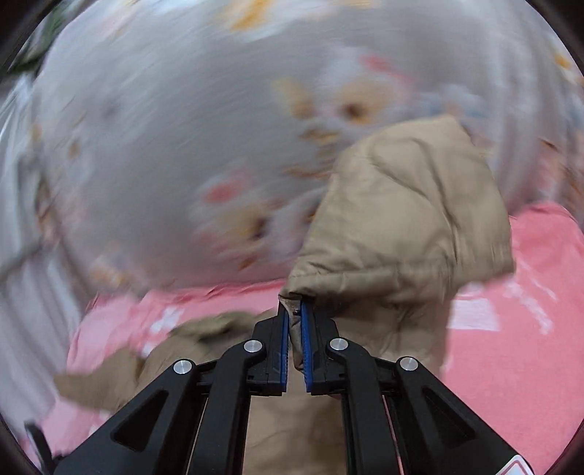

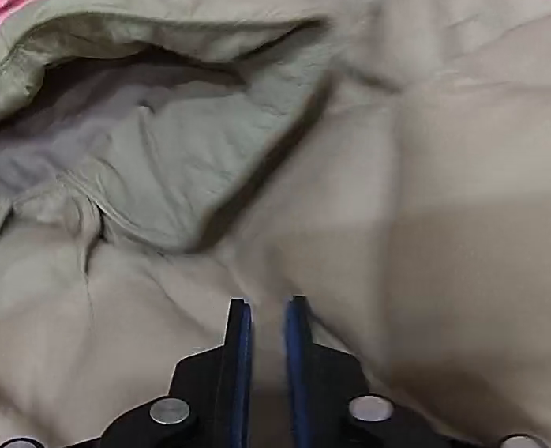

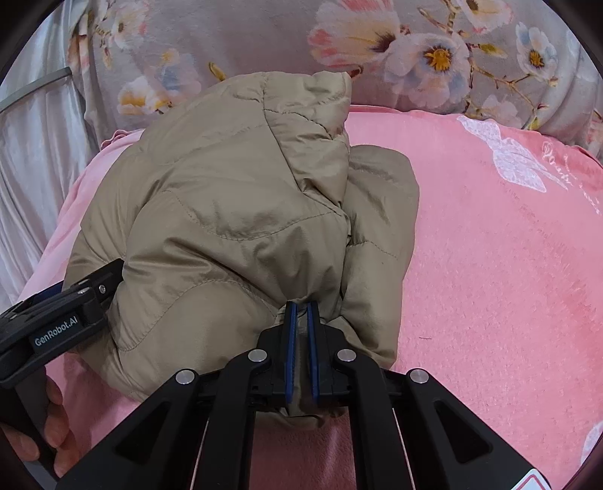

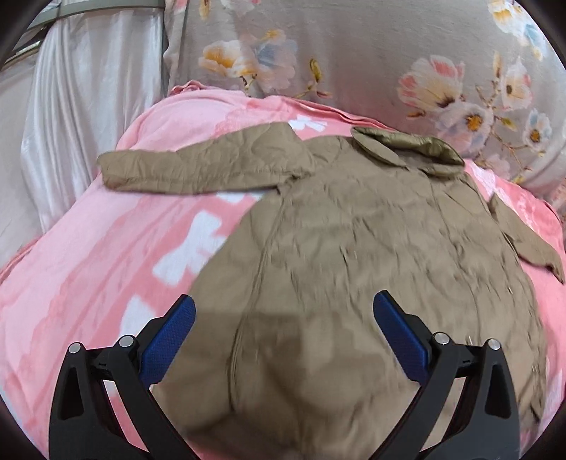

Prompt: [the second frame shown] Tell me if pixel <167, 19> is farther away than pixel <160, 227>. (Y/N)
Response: N

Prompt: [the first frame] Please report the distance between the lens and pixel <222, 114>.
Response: It's roughly 12.9 inches from the lens.

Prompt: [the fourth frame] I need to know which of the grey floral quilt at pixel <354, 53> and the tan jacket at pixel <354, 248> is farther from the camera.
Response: The grey floral quilt is farther.

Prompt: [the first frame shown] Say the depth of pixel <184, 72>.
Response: Close to 11.0 inches.

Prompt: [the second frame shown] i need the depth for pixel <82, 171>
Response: I'd say 6.7 inches.

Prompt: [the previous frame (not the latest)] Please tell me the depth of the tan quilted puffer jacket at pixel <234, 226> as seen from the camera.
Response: The camera is 4.2 inches from the tan quilted puffer jacket at pixel <234, 226>.

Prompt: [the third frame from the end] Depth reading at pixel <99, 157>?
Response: That's 6.6 inches.

